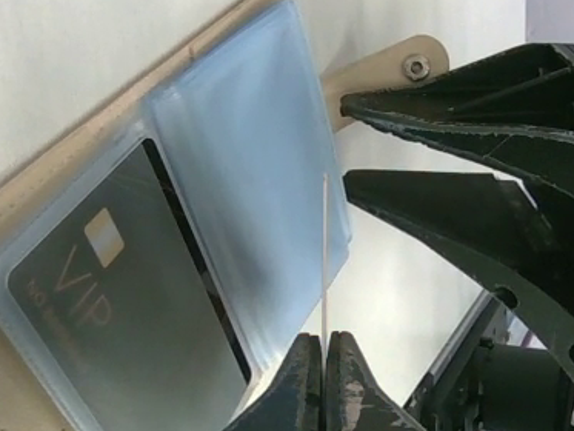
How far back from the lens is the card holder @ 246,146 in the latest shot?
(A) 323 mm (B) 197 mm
(B) 197 mm
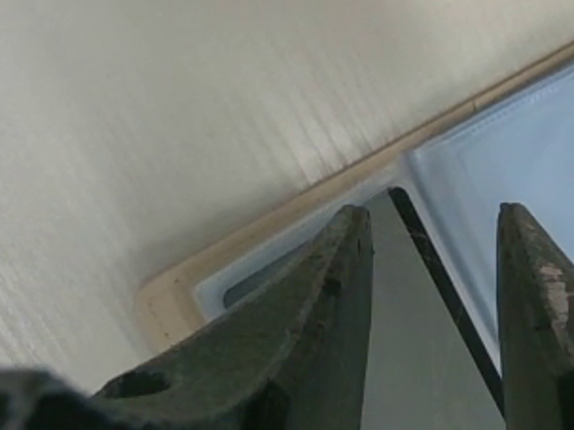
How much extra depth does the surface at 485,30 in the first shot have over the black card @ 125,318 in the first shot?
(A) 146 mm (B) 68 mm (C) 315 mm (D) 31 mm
(C) 315 mm
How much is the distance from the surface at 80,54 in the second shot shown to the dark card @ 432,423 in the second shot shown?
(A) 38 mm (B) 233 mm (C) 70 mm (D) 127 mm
(D) 127 mm
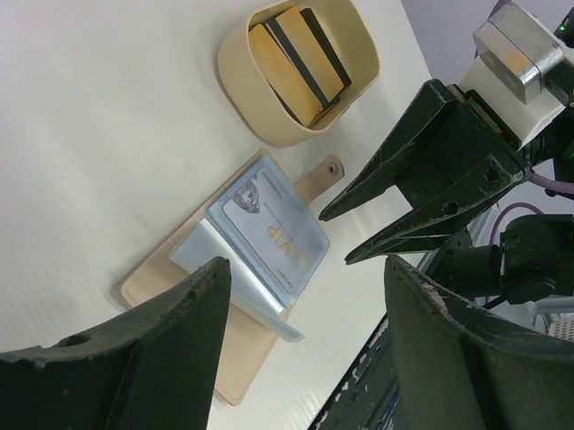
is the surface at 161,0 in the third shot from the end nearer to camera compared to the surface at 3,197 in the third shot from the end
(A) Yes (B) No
(B) No
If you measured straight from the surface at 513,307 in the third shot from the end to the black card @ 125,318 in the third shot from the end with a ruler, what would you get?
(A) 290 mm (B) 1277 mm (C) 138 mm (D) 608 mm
(C) 138 mm
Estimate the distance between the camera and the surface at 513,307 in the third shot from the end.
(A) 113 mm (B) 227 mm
(B) 227 mm
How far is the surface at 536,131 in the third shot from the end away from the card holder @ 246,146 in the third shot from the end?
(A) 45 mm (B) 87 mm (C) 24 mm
(B) 87 mm
